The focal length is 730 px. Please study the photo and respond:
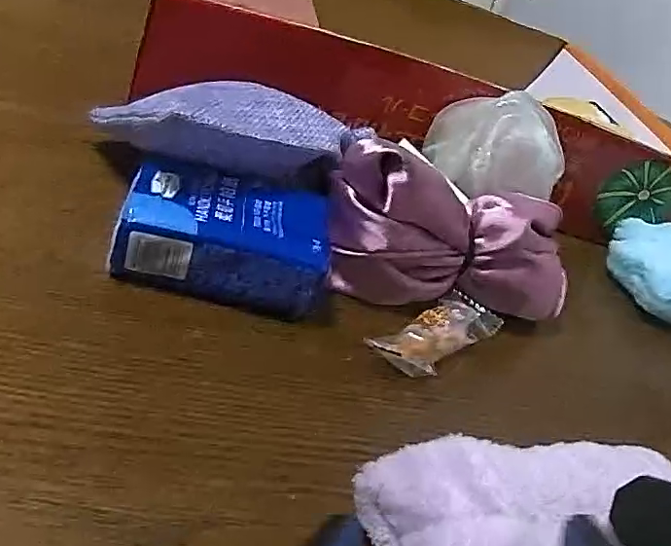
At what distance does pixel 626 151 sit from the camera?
1.242ft

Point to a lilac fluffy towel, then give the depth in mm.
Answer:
(495, 531), 149 mm

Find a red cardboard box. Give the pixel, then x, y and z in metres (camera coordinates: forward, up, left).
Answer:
(350,62), at (0.329, 0.098, -0.005)

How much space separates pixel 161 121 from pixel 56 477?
128 millimetres

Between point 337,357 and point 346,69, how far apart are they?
0.484 ft

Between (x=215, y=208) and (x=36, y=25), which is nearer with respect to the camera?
(x=215, y=208)

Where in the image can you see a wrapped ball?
(495,147)

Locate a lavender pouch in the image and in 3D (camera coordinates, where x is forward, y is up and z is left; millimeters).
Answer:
[219,126], at (252, 52, 42)

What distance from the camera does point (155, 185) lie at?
0.830ft

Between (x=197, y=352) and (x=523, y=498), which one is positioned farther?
(x=197, y=352)

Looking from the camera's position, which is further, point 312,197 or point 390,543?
point 312,197

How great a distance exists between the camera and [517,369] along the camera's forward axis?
11.23 inches

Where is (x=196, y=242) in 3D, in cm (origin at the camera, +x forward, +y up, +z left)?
(24.0, 1.0, 4.6)

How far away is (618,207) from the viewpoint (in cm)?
40.4

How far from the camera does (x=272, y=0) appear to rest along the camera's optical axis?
1.575 feet

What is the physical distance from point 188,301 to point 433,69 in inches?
6.57

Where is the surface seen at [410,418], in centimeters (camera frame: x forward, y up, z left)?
(24.0, -4.9, -2.5)

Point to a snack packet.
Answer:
(432, 337)

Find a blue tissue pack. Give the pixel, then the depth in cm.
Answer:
(219, 239), 24.0 cm

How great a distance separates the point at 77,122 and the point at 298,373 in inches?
6.87

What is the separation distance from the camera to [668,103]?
1.288m

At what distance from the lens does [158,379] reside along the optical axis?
0.710 ft

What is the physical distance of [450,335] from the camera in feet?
0.869
